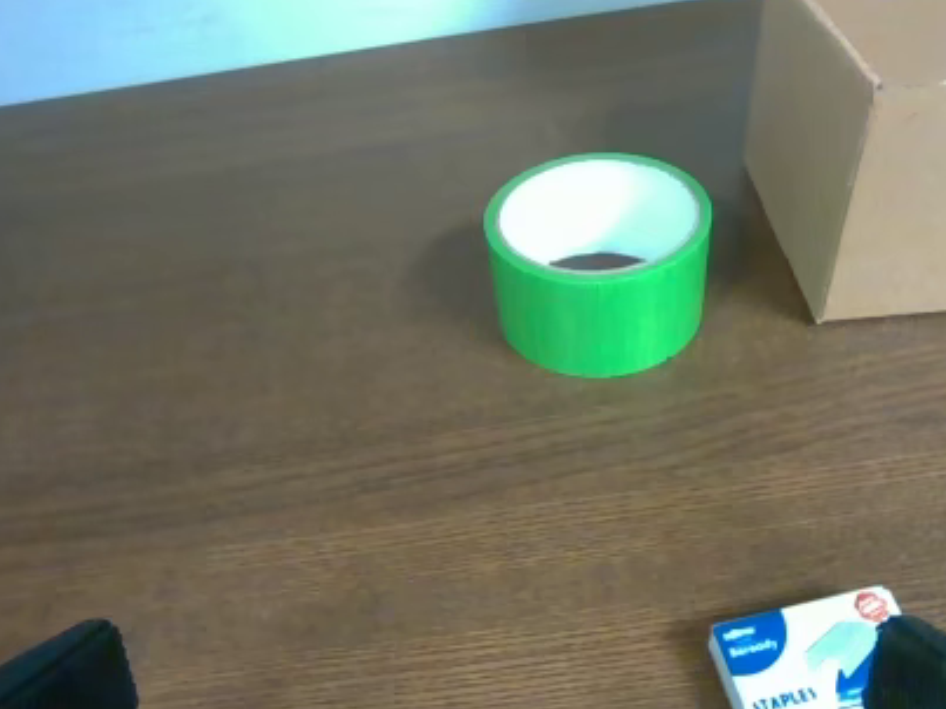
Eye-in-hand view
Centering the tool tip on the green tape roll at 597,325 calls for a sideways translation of 3.4 centimeters right.
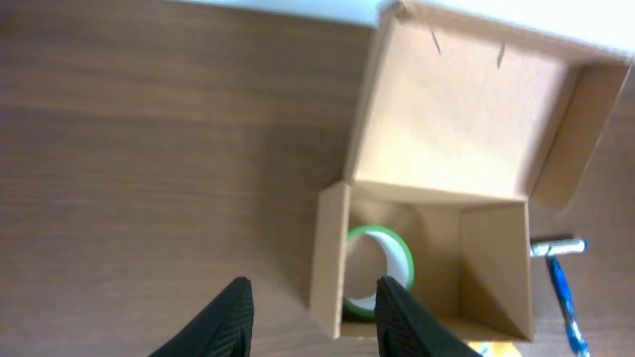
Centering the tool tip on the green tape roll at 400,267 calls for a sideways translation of 8.9 centimeters right.
